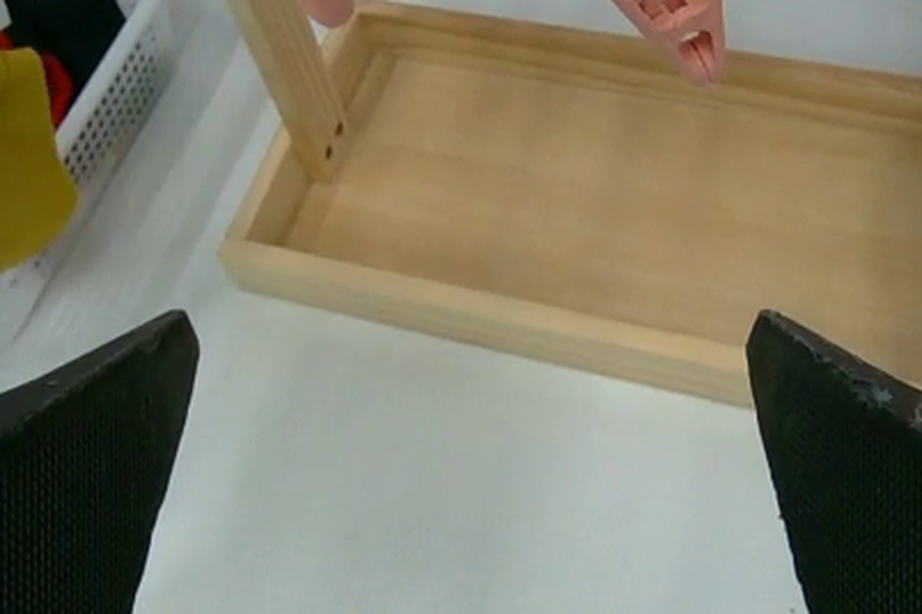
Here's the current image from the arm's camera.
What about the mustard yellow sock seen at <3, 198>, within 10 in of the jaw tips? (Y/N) N.
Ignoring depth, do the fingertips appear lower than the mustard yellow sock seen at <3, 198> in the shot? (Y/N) Y.
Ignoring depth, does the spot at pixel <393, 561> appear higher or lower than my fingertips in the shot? Lower.
